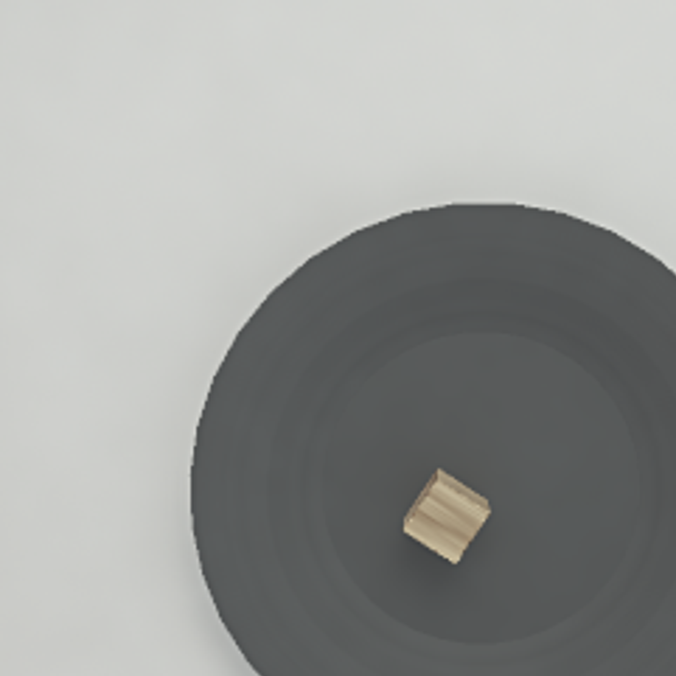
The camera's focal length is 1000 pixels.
The picture puts the plate at (528, 422) at a depth of 34 cm.
The Euclidean distance from the plate at (528, 422) to the block at (447, 517) measures 5 cm.
The block at (447, 517) has a depth from the camera of 32 cm.
Along the camera's viewing axis, the surface at (304, 657) is 34 cm out.
The picture puts the surface at (366, 391) at a depth of 35 cm.
The surface at (635, 416) appears at a camera distance of 34 cm.
In camera coordinates, the surface at (29, 178) has a depth of 36 cm.
In this image, the depth of the surface at (660, 169) is roughly 34 cm.
